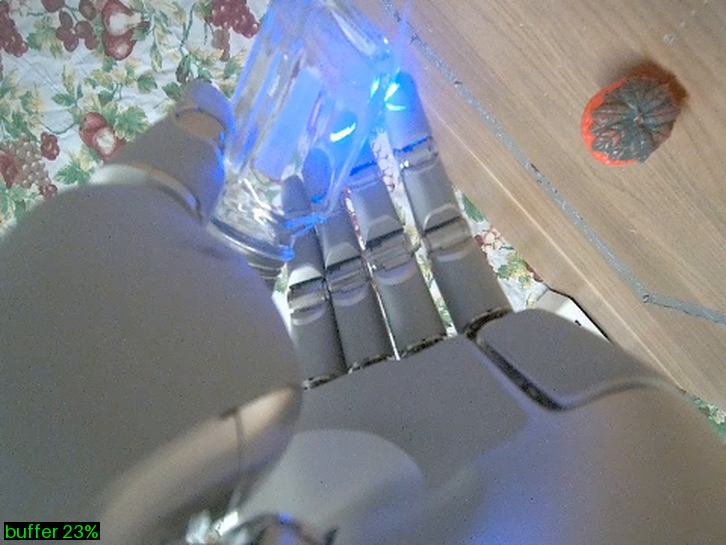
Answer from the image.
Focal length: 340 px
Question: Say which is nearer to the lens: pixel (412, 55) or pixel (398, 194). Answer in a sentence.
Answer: Between pixel (412, 55) and pixel (398, 194), the one that comes first in depth is pixel (412, 55).

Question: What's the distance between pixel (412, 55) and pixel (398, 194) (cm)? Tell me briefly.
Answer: Straight-line distance, pixel (412, 55) to pixel (398, 194): 25.3 centimetres.

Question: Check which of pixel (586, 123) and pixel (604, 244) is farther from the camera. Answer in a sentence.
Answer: Of pixel (586, 123) and pixel (604, 244), the one sitting further away is pixel (604, 244).

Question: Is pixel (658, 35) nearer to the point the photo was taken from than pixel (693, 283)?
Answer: yes

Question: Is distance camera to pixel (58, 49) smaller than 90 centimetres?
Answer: yes

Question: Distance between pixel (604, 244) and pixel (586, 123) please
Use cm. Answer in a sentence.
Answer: From pixel (604, 244) to pixel (586, 123) it is 21.5 centimetres.

